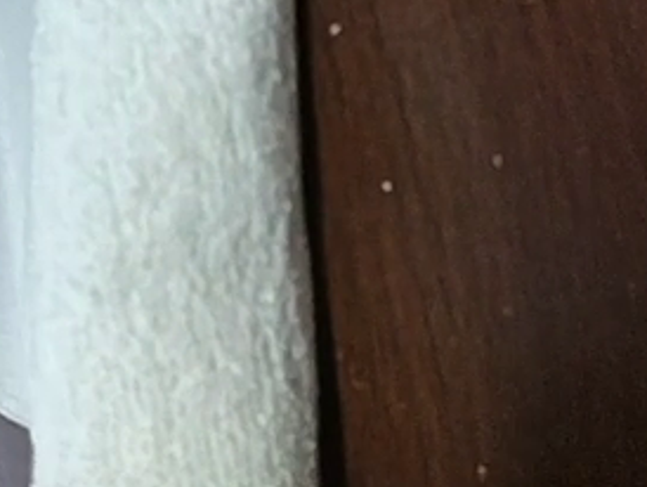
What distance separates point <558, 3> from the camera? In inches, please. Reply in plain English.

Relative to the camera, point <558, 3> sits at a depth of 3.0 inches.

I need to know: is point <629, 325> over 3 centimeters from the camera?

Yes.

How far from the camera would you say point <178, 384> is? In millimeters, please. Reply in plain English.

Measured from the camera, point <178, 384> is 96 millimeters away.

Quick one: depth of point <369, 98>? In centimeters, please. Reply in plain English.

The range from the camera to point <369, 98> is 10.0 centimeters.

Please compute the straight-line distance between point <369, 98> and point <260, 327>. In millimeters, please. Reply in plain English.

A straight line from point <369, 98> to point <260, 327> would be 32 millimeters long.

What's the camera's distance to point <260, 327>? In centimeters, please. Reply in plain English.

The range from the camera to point <260, 327> is 10.0 centimeters.

